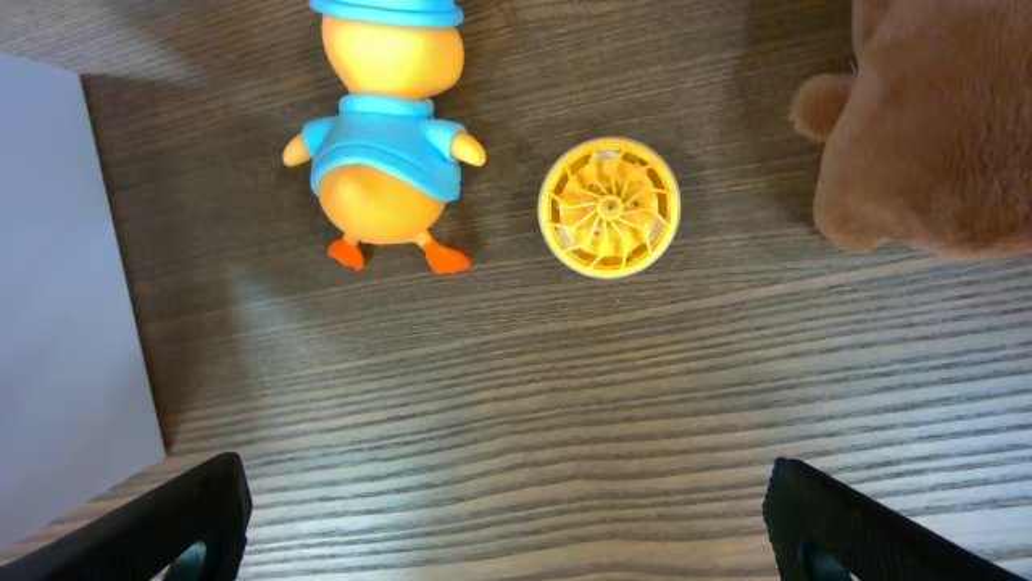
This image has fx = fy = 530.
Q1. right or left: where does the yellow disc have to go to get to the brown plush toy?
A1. right

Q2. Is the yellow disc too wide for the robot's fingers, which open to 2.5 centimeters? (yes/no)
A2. yes

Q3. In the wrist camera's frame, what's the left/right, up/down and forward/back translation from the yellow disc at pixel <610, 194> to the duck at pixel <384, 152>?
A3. left: 8.0 centimeters; up: 1.3 centimeters; back: 1.0 centimeters

